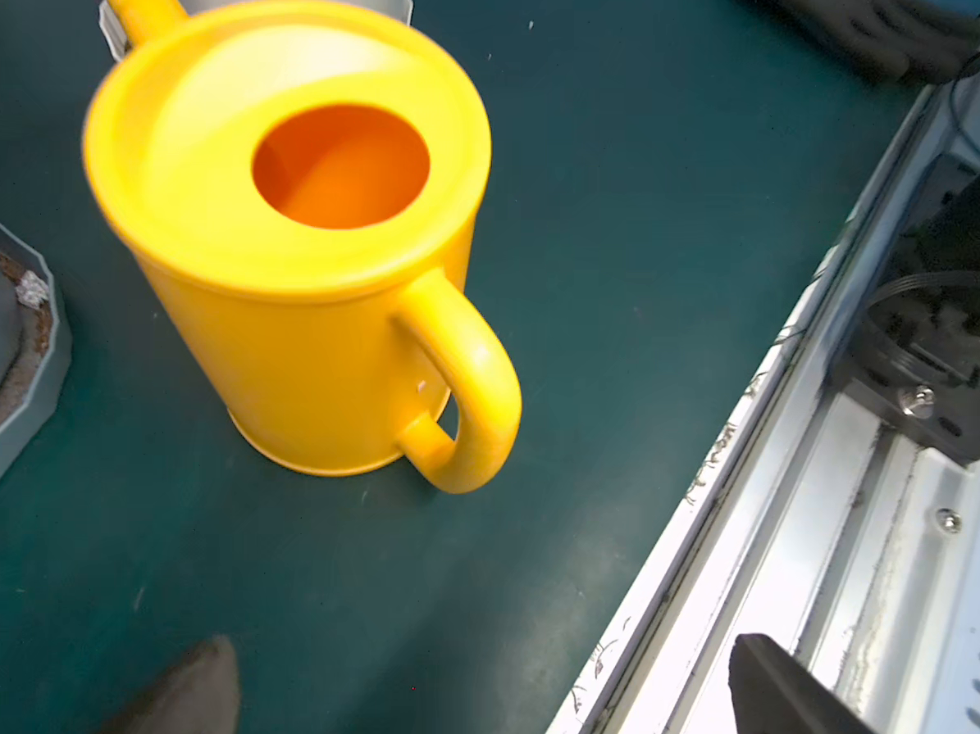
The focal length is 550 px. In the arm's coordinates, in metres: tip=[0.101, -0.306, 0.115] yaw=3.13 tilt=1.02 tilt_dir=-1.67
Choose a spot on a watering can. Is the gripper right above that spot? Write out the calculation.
Watering can: pixel (289, 129)
Where the gripper would land: (442, 669)
Offset right in the picture ≈ -0.050 m
Offset up in the picture ≈ 0.103 m
Picture right, in the arm's axes = (cos(yaw), sin(yaw)) = (cos(3.13), sin(3.13)) = (-1.000, 0.012)
Picture up, in the arm's axes = (-sin(yaw), cos(yaw)) = (-0.012, -1.000)
Move = offset right × picture right + offset up × picture up = -0.050 × (-1.000, 0.012) + 0.103 × (-0.012, -1.000) = (0.049, -0.104) m
Goal = tip + move = (0.101, -0.306) + (0.049, -0.104) = (0.150, -0.410) m
Distance to move = √(0.049² + (-0.104)²) = 0.115 m
Lined up (within 0.02 m)? 0.115 ≥ 0.02, so no
